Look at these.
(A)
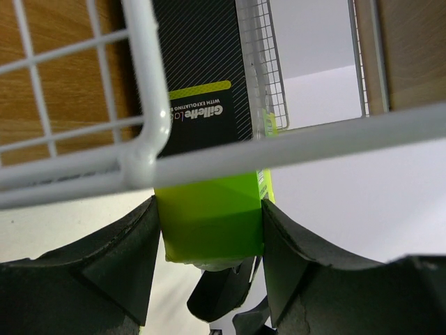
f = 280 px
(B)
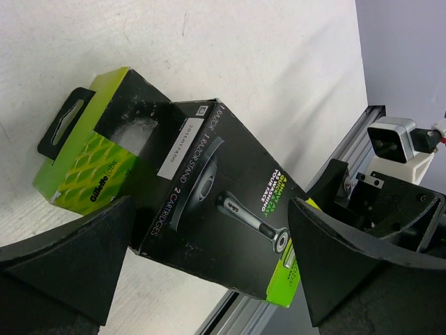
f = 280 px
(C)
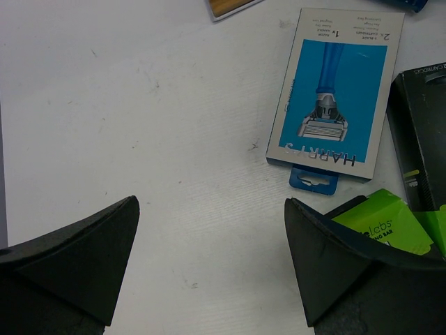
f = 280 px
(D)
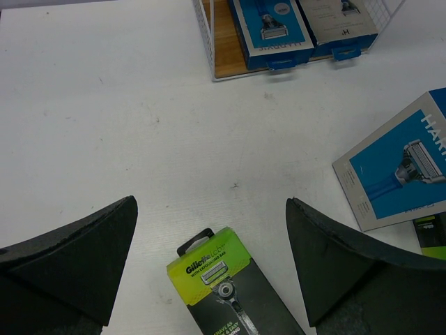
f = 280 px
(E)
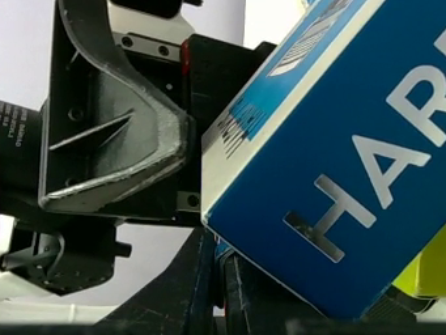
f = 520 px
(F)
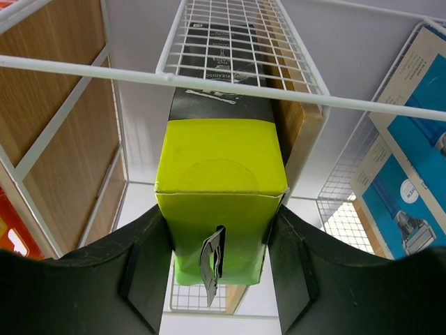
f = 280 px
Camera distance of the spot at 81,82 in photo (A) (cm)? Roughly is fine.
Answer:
35 cm.
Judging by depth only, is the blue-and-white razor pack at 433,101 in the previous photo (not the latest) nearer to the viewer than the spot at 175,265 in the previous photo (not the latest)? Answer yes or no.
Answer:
Yes.
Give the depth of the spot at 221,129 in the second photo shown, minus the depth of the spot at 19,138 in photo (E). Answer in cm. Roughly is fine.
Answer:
-12 cm.
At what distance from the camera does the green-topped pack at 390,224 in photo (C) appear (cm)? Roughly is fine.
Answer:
25 cm.
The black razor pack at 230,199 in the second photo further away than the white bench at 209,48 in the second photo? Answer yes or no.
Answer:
No.
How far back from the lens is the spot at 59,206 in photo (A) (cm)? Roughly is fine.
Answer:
38 cm.
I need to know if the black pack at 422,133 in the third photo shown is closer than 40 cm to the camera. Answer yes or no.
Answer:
Yes.
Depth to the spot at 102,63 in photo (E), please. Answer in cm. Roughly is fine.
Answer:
19 cm.
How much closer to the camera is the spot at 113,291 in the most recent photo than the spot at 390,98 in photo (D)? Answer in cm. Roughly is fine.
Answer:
41 cm.
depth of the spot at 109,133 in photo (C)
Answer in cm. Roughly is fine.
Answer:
40 cm.
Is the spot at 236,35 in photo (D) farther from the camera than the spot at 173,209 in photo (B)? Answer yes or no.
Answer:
Yes.
